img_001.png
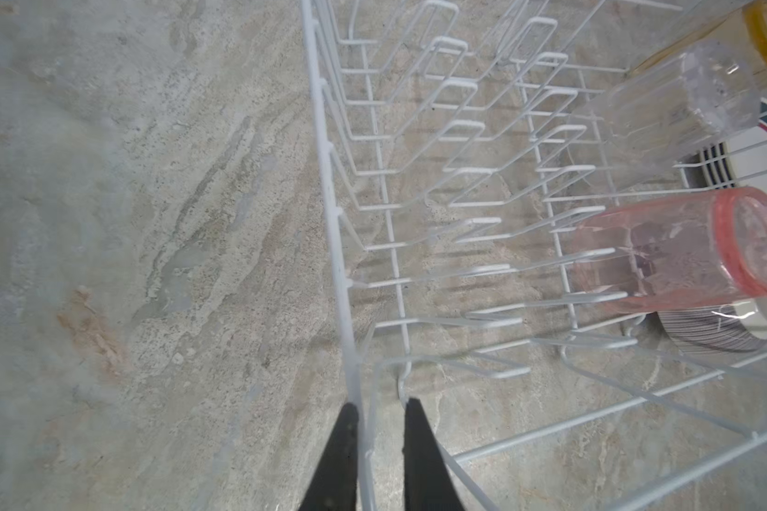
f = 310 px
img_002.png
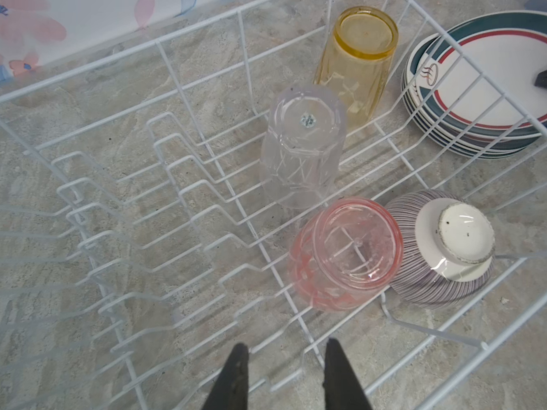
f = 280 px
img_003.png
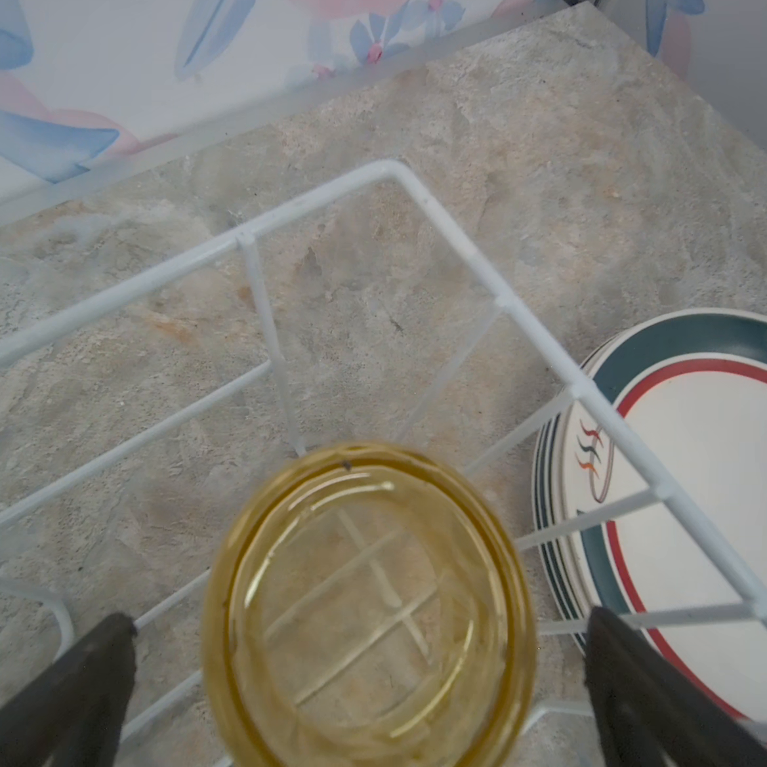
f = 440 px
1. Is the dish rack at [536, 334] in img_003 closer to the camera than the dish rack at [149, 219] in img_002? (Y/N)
Y
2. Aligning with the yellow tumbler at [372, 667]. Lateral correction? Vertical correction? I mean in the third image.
Right: 1.0 centimeters and down: 8.7 centimeters
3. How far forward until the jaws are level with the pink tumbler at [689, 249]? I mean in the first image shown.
Roughly 10.2 centimeters
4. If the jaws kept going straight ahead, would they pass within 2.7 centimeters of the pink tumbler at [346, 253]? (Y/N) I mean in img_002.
N
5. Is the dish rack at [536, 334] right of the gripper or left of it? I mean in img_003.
Right
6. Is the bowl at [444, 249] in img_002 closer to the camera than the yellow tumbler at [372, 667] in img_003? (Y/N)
N
